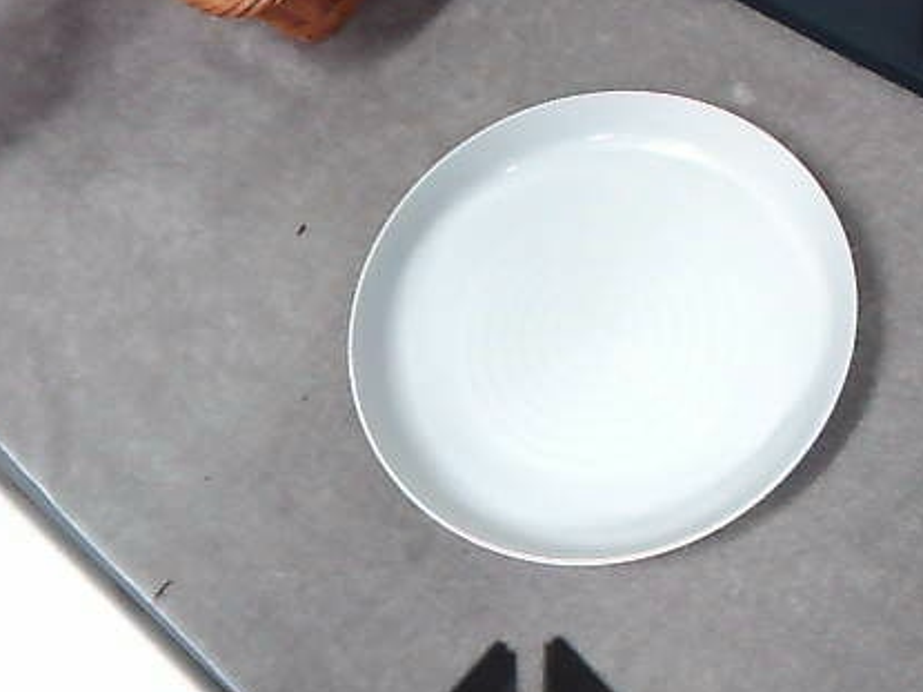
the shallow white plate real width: 184 mm.
